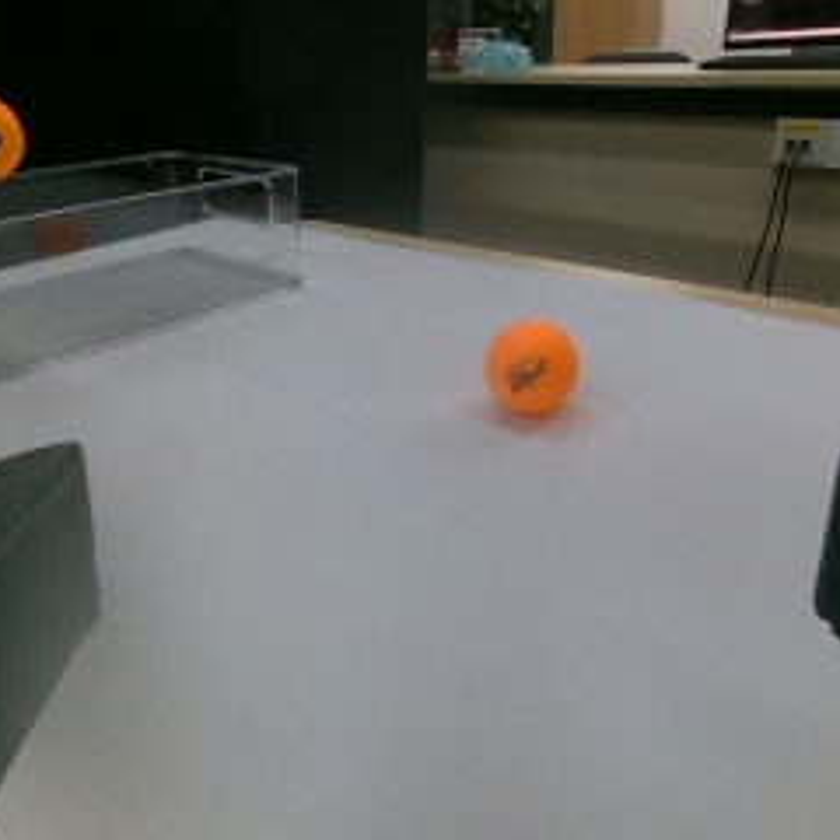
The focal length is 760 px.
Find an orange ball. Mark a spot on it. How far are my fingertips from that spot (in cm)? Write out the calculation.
Where the fingertips would meet: at (444, 463), depth ≈ 11.2 cm
Orange ball: at (530, 362), depth ≈ 31.2 cm
Ahead = object depth - fingertip depth = 31.2 - 11.2 = 20.0 cm
Right of the fingertips ≈ 5.1 cm
Down from the fingertips ≈ -3.0 cm
Total distance = √(ahead² + right² + down²) = √(20.0² + 5.1² + (-3.0)²) = 20.9 cm
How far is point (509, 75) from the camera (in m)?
1.678
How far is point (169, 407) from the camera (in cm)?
35.5
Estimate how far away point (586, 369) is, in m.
0.372
